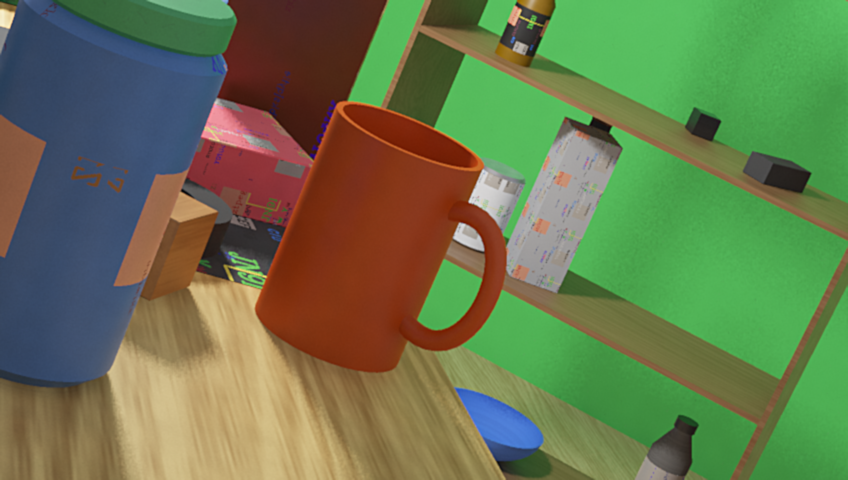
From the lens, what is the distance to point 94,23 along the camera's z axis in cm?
59.7

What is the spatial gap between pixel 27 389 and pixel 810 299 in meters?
2.791

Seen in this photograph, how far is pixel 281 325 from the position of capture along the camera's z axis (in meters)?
0.784

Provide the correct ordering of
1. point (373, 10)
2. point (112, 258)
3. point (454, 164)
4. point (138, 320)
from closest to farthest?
point (112, 258)
point (138, 320)
point (454, 164)
point (373, 10)

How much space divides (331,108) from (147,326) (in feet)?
1.006

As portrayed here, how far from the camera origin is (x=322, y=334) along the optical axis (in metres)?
0.777

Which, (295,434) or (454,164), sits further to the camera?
(454,164)

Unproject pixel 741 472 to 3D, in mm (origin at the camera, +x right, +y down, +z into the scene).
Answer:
(388, 284, 2117)

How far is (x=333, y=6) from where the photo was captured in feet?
3.276

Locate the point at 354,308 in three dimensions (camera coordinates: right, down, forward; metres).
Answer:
(-0.031, 0.031, 0.774)

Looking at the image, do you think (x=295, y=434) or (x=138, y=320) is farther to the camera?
(x=138, y=320)

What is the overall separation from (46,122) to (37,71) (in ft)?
0.059

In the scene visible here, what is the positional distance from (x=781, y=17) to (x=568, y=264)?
3.942 ft

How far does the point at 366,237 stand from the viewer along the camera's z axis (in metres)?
0.764

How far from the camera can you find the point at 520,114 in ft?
11.314

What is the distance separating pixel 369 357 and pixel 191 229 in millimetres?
99

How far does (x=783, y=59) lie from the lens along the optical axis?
324.9 cm

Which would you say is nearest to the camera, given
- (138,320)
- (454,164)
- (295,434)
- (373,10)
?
(295,434)

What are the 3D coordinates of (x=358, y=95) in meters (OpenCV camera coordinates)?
(-0.135, -0.298, 3.570)

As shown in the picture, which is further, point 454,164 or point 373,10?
point 373,10

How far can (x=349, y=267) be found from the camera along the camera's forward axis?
2.522 feet

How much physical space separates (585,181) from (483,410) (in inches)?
15.44

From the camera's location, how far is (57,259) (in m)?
0.616
